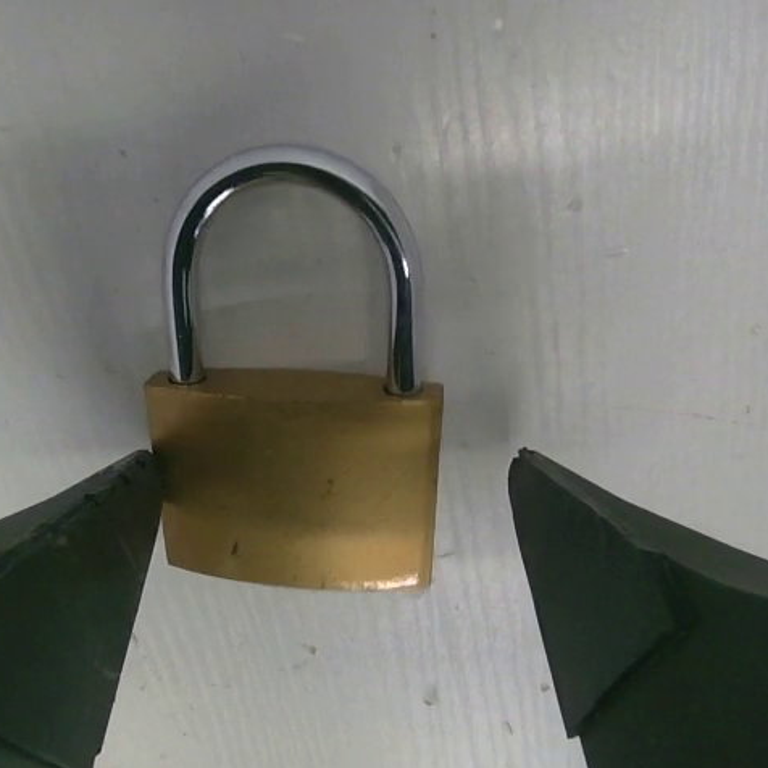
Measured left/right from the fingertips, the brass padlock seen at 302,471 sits 8 mm to the left.
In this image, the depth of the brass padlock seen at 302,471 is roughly 143 mm.
